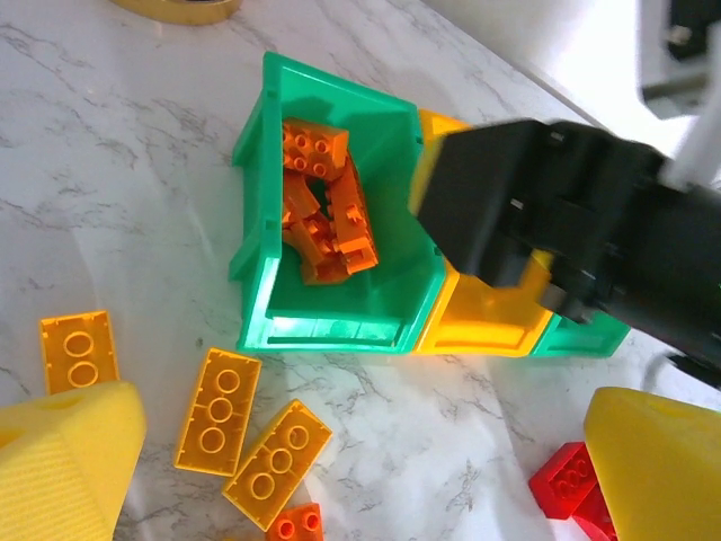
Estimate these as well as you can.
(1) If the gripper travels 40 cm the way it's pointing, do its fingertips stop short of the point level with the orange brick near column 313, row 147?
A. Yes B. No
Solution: B
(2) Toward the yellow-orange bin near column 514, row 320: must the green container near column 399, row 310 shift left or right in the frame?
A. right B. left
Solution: A
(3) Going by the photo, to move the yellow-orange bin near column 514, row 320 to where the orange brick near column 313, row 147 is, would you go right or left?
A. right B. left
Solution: B
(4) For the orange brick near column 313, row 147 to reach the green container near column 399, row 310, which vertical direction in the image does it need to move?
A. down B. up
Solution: A
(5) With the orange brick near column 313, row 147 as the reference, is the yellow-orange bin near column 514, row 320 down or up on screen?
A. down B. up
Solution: A
